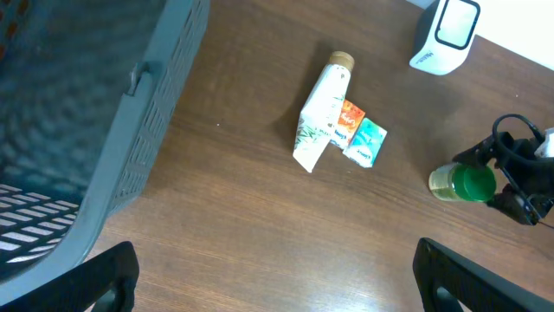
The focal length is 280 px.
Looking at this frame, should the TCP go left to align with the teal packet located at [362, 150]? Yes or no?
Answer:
no
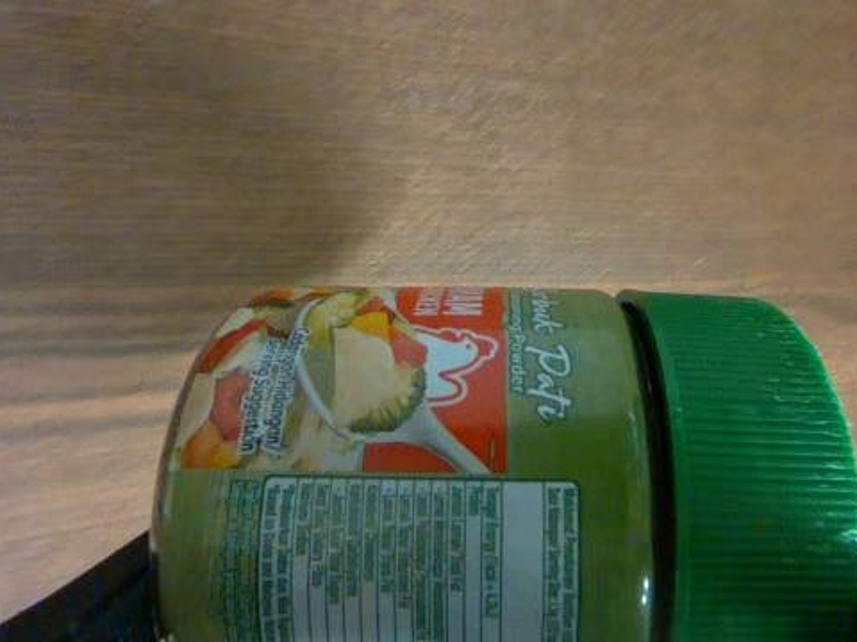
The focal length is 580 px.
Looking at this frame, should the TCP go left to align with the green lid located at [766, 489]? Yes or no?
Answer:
no
